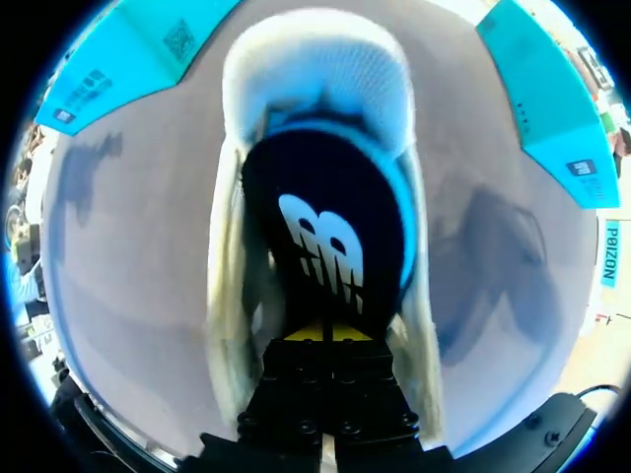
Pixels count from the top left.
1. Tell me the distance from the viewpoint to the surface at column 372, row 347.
7.3 cm
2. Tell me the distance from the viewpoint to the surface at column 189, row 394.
14.4 cm
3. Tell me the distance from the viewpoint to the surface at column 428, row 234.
15.2 cm
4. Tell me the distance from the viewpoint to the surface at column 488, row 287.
16.2 cm
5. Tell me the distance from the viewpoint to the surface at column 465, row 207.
15.4 cm
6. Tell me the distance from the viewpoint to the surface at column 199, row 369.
14.4 cm
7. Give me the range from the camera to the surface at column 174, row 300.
13.9 cm
